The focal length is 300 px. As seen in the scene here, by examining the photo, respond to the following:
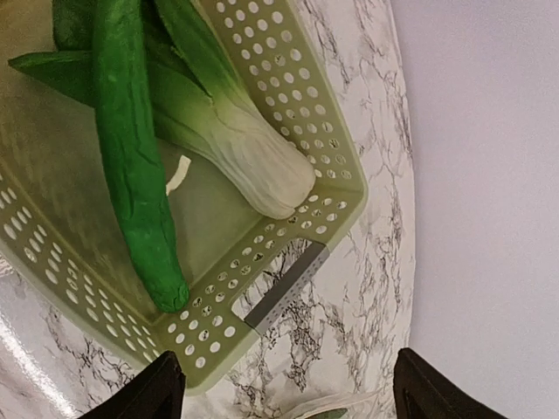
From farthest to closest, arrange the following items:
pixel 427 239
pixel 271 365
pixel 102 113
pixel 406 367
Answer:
pixel 427 239
pixel 271 365
pixel 102 113
pixel 406 367

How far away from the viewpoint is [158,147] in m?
0.20

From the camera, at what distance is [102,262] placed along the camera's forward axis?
184 mm

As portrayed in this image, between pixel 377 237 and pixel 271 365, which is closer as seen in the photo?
pixel 271 365

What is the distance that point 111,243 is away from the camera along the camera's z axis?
18.7cm

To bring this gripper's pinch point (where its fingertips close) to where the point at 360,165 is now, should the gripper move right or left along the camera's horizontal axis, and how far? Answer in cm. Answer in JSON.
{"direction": "right", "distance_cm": 5.8}

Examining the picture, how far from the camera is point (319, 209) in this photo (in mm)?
246

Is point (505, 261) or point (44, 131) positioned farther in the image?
point (505, 261)

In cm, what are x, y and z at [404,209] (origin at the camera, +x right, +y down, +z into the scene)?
(19.9, -1.0, 46.3)

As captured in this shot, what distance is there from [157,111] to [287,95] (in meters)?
0.11

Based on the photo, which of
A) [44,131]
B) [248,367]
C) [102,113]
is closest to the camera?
[102,113]

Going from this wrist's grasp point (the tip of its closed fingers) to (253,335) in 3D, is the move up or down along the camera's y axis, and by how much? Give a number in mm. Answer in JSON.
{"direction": "down", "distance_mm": 26}

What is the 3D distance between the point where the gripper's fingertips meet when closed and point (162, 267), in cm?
12.2

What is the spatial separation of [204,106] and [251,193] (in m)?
0.08

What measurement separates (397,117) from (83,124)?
1.333 feet

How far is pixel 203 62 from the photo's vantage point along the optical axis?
14.5cm

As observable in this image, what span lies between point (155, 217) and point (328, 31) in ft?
0.92

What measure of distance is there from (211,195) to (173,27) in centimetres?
13.8

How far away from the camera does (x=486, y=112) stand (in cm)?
34.9

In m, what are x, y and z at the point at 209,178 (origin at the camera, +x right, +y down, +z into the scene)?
(-0.061, -0.030, 0.232)

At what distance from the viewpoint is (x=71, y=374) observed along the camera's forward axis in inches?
6.73

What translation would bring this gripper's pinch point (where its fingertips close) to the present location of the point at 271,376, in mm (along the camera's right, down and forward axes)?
(-18, 143, 228)

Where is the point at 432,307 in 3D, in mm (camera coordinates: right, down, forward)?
(313, 196, 552)

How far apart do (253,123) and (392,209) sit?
0.31 m

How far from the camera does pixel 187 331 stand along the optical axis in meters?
0.20

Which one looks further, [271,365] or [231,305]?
[271,365]

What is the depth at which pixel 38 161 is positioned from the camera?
5.68 inches
